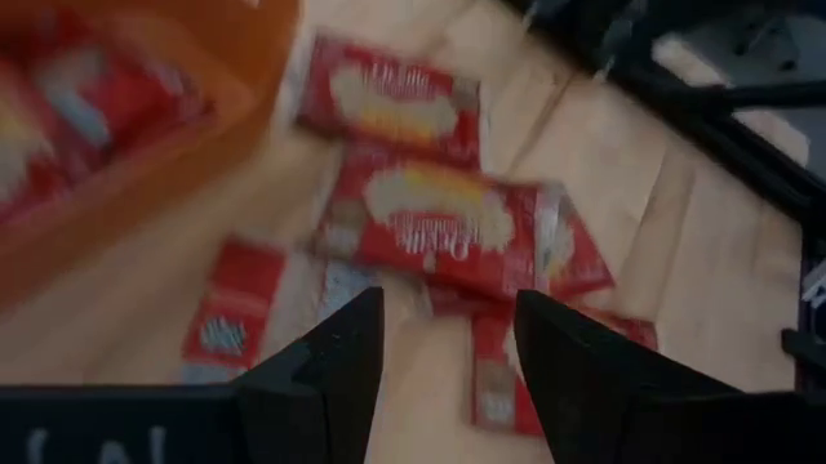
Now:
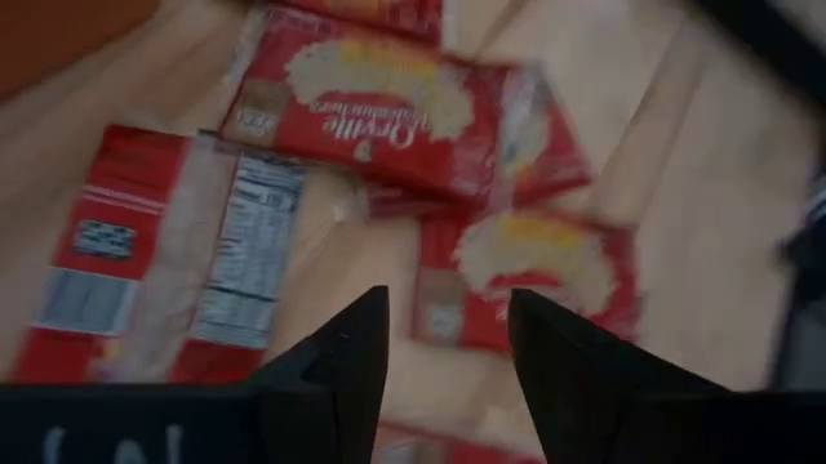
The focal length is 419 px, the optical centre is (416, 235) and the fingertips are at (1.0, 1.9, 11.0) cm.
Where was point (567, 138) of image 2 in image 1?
[589, 245]
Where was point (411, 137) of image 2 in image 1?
[466, 249]
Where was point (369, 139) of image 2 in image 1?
[433, 252]
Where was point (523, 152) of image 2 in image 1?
[555, 258]
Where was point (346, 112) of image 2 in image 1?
[413, 229]
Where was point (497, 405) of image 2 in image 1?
out of view
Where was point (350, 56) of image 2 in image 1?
[412, 181]
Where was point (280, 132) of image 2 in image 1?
[362, 246]
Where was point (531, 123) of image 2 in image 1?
[559, 233]
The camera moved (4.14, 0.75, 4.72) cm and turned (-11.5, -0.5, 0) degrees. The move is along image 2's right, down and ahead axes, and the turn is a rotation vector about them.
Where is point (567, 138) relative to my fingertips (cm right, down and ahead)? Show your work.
In image 1: (589, 245)
Lens distortion: small
Corrected for the turn = (589, 245) rotated by (11.5, 0.5, 0) degrees = (596, 160)
Shift in x = 596 − 567 = 29 px
Pixels from centre = 596 − 416 = 180 px
Depth = (focal length × move right − pixels from centre × move ahead) / shift = (419 × 4.14 − 180 × 4.72) / 29 = (1734.66 − 849.6) / 29 = 885.06 / 29 = 30.5 cm
Right of the camera = (x − centre x) × depth / focal length = (567 − 416) × 30.5 / 419 = 11.0 cm
Down from the camera = (y − centre y) × depth / focal length = (138 − 235) × 30.5 / 419 = -7.1 cm
From the fingertips = (right, down, depth) − fingertips = (11.0, -7.1, 30.5) − (1.0, 1.9, 11.0) = (10.0, -9.0, 19.5) cm
Is that point where the fingertips would close? no
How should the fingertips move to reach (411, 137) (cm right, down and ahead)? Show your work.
In image 1: (466, 249)
Lens distortion: small
Corrected for the turn = (466, 249) rotated by (11.5, 0.5, 0) degrees = (470, 164)
Shift in x = 470 − 411 = 59 px
Pixels from centre = 470 − 416 = 54 px
Depth = (focal length × move right − pixels from centre × move ahead) / shift = (419 × 4.14 − 54 × 4.72) / 59 = (1734.66 − 254.88) / 59 = 1479.78 / 59 = 25.1 cm
Right of the camera = (x − centre x) × depth / focal length = (411 − 416) × 25.1 / 419 = -0.3 cm
Down from the camera = (y − centre y) × depth / focal length = (137 − 235) × 25.1 / 419 = -5.9 cm
From the fingertips = (right, down, depth) − fingertips = (-0.3, -5.9, 25.1) − (1.0, 1.9, 11.0) = (-1.3, -7.8, 14.1) cm
Is that point where the fingertips would close? no
